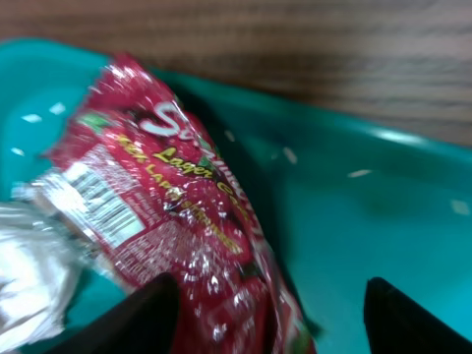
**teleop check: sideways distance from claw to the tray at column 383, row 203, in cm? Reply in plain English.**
Close to 4.3 cm right.

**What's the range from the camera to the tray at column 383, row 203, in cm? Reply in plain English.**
Roughly 12.0 cm.

